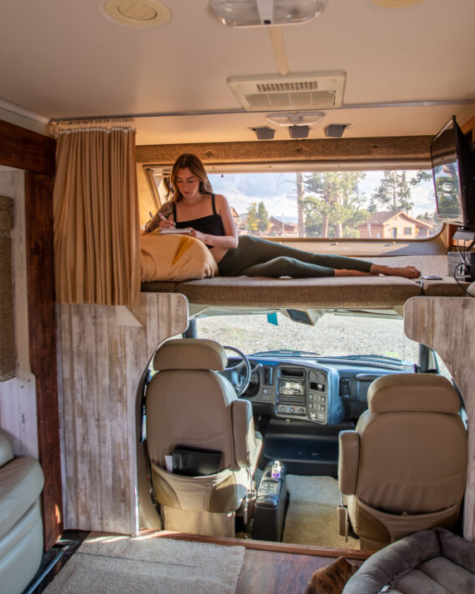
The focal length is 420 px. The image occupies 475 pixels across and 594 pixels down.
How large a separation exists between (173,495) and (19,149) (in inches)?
88.0

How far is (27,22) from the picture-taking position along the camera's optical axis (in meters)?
1.44

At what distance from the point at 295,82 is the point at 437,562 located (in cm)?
251

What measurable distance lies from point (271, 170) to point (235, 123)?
85cm

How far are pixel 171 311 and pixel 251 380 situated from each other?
1587 millimetres

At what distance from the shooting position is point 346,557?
2438mm

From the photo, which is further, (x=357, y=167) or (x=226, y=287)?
(x=357, y=167)

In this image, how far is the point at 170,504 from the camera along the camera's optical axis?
9.22ft

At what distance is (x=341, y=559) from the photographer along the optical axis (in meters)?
2.39

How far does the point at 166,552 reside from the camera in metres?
2.57

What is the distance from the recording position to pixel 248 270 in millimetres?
2711

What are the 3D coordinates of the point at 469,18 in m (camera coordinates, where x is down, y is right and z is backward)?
(-0.94, 0.79, -1.33)

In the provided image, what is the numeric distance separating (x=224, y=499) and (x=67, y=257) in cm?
175

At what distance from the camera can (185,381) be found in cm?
257

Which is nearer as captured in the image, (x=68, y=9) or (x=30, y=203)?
(x=68, y=9)

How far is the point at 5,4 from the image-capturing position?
51.8 inches

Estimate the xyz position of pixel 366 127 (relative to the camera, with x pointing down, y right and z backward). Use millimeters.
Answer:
(-1183, 901, -2819)

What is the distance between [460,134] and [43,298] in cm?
246

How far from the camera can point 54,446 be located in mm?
2732

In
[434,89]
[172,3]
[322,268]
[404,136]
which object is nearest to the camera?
[172,3]

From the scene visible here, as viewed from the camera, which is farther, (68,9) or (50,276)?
(50,276)

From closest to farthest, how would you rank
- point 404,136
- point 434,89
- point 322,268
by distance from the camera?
1. point 434,89
2. point 322,268
3. point 404,136

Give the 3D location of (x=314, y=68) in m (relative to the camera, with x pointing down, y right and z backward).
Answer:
(-1.04, 0.35, -1.83)
